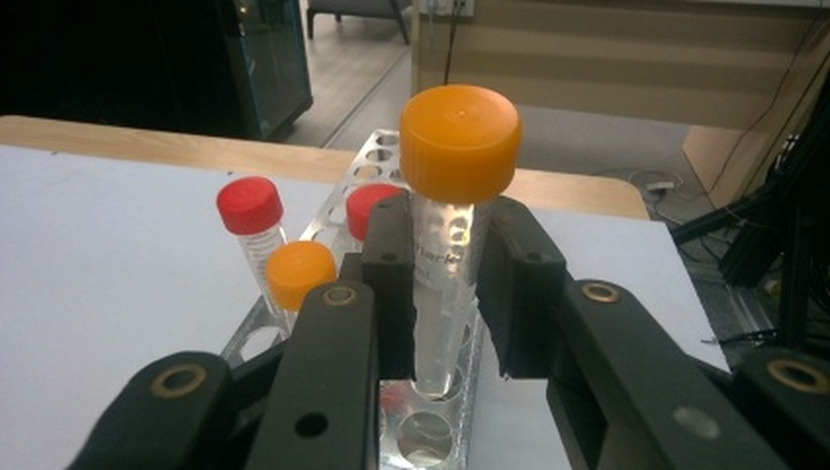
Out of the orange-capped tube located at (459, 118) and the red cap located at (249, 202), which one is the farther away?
red cap
